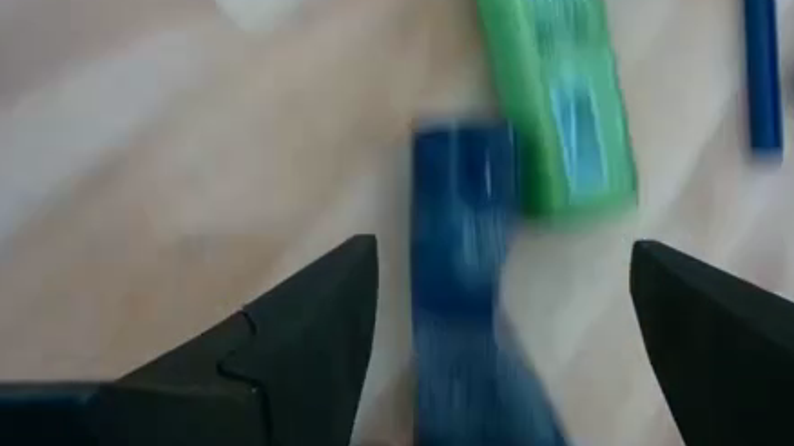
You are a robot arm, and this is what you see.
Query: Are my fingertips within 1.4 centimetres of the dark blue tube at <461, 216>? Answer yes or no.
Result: No
